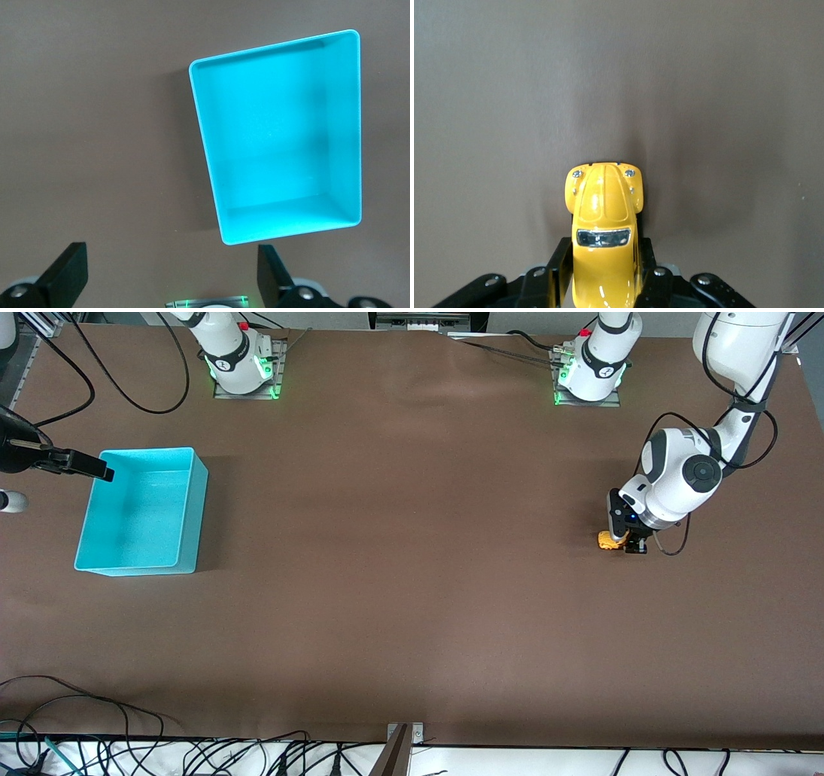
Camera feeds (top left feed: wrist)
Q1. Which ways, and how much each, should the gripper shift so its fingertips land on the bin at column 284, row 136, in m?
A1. Right by 0.183 metres, up by 0.030 metres, forward by 0.389 metres

